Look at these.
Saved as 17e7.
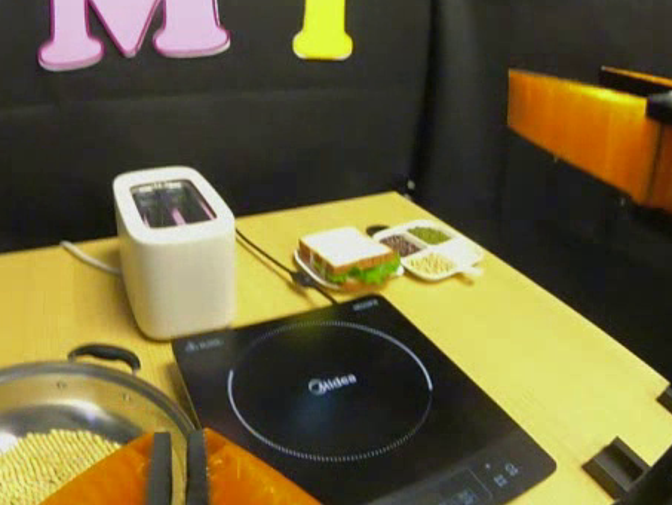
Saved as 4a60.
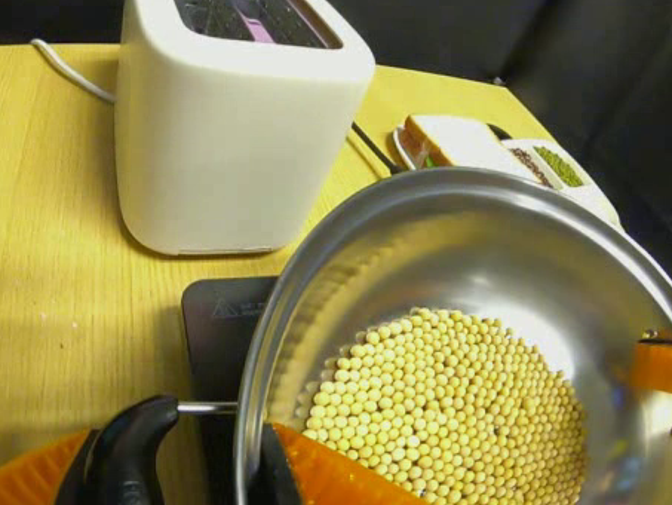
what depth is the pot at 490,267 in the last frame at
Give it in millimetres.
around 264 mm

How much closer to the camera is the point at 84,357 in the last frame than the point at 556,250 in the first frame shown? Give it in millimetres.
846 mm

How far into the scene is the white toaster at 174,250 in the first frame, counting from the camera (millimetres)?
around 487 mm

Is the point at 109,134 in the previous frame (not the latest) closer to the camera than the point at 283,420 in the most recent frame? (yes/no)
no

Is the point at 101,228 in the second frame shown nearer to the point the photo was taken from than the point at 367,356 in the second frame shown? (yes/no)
no

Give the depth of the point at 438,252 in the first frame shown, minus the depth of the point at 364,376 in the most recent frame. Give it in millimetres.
538 mm

